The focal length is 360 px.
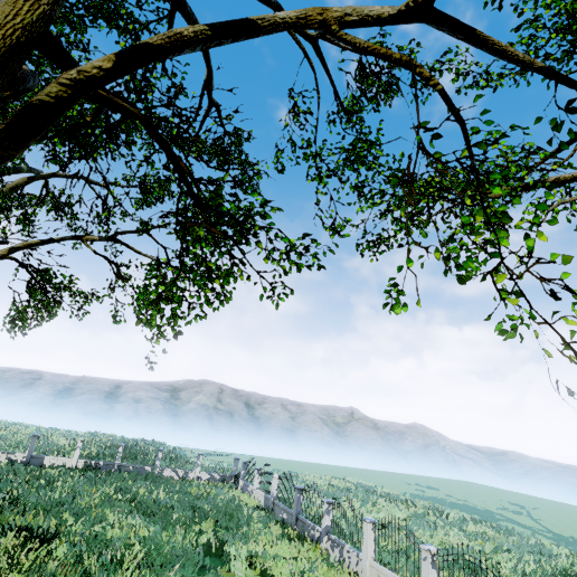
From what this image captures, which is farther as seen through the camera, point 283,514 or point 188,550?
point 283,514

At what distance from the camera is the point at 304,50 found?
12011mm

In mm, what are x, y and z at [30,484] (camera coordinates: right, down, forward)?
(-14015, 10583, 19139)

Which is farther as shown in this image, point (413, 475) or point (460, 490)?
point (413, 475)

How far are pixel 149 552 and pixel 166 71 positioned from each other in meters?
17.5

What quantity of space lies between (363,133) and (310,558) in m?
19.3

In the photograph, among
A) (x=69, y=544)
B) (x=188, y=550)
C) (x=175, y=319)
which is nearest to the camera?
(x=175, y=319)

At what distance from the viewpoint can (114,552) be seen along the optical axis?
42.7 ft

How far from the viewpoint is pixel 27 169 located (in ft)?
85.5

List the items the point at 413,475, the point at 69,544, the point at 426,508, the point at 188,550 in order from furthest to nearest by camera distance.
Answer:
the point at 413,475
the point at 426,508
the point at 188,550
the point at 69,544

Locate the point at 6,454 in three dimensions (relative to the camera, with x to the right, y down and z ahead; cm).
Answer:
(-1987, 1159, 2463)

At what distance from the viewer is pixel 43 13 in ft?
17.9

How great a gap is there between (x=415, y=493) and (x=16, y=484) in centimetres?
4419

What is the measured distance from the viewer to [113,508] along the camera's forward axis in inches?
688

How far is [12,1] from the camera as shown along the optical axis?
17.0 feet

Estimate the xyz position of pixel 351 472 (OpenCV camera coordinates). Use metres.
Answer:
(10.44, 30.90, 62.21)

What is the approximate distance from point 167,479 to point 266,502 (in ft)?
26.0

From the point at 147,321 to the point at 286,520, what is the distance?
1641cm

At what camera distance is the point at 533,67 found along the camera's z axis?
226 inches

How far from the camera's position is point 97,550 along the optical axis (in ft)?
39.7

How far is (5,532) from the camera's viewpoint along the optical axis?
12.8m

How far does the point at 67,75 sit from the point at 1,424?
189ft

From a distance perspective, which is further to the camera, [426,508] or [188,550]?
[426,508]
